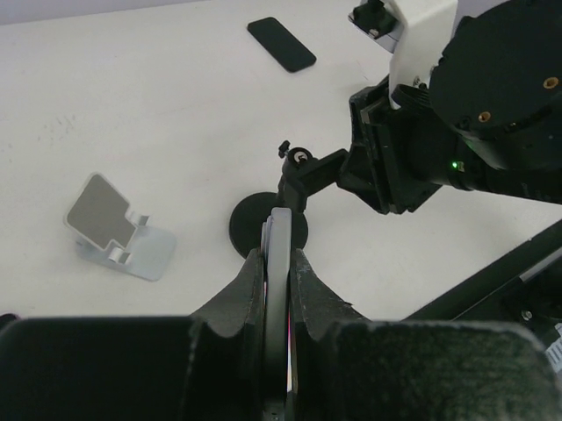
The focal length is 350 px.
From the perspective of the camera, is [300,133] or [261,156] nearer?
[261,156]

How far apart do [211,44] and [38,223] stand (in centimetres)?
42.4

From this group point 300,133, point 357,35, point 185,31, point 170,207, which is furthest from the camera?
point 357,35

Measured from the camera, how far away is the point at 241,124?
56.7cm

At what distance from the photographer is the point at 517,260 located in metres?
0.56

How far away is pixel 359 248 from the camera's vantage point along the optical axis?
512mm

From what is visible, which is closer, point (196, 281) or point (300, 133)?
point (196, 281)

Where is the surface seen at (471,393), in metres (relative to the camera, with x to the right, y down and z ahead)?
(0.016, 0.015, 0.030)

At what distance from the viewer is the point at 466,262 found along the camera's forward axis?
0.54m

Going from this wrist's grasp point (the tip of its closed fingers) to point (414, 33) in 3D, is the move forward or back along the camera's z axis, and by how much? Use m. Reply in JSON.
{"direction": "forward", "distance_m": 0.053}

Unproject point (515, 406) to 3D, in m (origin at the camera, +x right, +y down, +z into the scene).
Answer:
(0.020, 0.016, 0.029)

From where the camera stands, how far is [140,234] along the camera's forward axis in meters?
0.45

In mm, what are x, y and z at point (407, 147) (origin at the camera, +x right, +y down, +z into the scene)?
(86, -48, 239)

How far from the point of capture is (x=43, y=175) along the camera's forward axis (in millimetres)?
458

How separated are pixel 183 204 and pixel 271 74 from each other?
311mm

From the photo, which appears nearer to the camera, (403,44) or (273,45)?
(403,44)

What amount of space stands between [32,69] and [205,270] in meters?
0.42

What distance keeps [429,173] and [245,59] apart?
19.97 inches

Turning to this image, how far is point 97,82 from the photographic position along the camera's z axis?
1.784ft

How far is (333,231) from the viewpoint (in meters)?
0.51

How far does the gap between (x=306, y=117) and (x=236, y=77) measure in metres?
0.14

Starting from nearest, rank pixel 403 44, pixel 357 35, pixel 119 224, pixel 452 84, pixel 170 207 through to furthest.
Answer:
pixel 452 84 → pixel 403 44 → pixel 119 224 → pixel 170 207 → pixel 357 35

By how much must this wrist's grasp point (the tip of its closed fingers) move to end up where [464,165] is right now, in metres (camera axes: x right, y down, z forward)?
(0.113, -0.048, 0.061)

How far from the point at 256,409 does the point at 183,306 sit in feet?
1.22

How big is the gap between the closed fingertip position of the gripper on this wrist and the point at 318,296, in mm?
60

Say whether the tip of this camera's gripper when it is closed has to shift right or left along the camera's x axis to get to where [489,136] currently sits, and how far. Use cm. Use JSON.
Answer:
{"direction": "right", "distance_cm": 8.8}

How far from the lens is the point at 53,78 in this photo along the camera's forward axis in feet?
1.74
